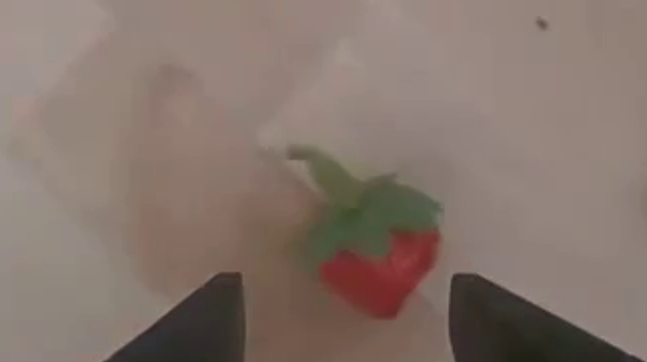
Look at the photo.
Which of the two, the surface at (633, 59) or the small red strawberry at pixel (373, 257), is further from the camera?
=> surface at (633, 59)
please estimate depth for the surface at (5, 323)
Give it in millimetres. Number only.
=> 173
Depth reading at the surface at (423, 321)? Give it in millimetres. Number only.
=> 178
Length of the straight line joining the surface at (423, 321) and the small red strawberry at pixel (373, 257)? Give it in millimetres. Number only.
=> 39
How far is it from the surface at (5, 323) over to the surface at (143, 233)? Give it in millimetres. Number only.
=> 46
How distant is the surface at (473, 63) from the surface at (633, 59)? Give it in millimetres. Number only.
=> 45
